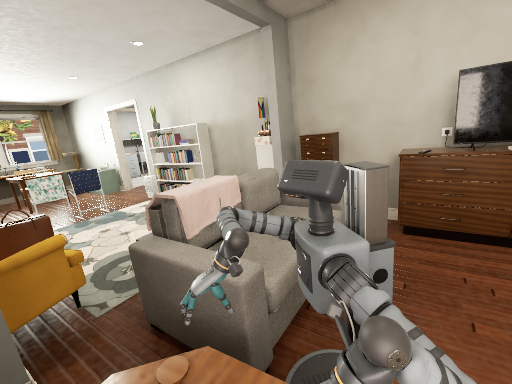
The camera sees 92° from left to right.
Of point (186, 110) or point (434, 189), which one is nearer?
point (434, 189)

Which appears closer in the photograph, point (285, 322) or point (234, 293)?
point (234, 293)

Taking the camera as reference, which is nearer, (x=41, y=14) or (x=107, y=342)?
(x=107, y=342)

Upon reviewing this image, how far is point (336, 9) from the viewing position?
277.9 cm

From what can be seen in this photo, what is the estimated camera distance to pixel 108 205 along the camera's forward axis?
17.380ft

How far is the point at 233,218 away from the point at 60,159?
911.2 centimetres

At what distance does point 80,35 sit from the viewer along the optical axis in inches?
120.93

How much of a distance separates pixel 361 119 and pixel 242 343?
2706mm

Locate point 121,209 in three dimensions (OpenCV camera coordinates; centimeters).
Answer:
(-262.2, 34.1, 483.3)

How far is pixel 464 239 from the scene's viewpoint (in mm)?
2320

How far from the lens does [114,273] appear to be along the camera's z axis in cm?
244.0

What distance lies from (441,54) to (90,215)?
5678mm

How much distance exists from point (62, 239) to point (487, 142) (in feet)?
11.468

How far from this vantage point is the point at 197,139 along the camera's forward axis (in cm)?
461.9

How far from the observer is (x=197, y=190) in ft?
5.133

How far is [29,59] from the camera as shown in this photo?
3.665m

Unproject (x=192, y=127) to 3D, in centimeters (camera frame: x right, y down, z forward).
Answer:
(-118.1, -120.0, 461.2)

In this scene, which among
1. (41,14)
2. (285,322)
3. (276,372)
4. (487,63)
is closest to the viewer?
(276,372)

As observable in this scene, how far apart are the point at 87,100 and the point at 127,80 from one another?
208.1cm

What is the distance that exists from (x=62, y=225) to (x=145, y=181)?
1743 mm

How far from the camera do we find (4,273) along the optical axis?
147.4 centimetres

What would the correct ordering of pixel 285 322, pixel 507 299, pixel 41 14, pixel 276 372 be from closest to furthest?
pixel 276 372 < pixel 285 322 < pixel 507 299 < pixel 41 14

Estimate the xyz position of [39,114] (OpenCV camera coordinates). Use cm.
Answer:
(-622.5, -222.8, 712.9)
